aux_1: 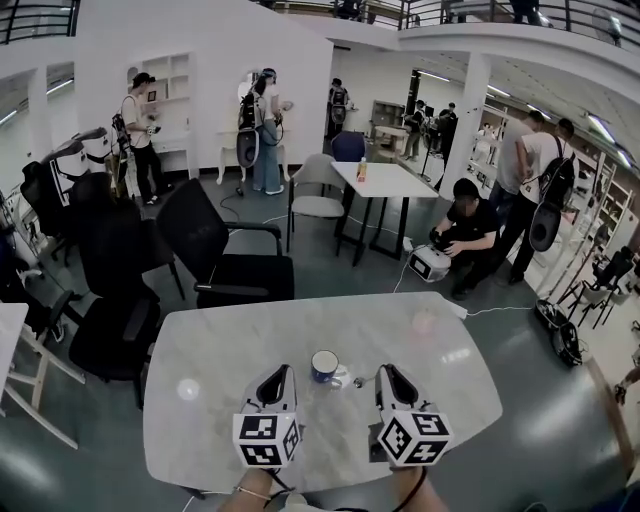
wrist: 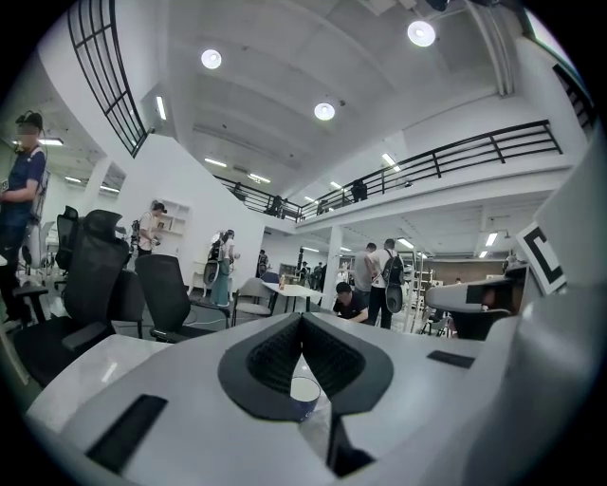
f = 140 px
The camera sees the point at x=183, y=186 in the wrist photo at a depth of 2.62 m.
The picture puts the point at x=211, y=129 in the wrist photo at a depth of 4.56 m.
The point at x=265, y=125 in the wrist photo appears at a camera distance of 4.50 m.
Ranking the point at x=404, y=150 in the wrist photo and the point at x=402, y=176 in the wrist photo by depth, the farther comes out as the point at x=404, y=150 in the wrist photo.
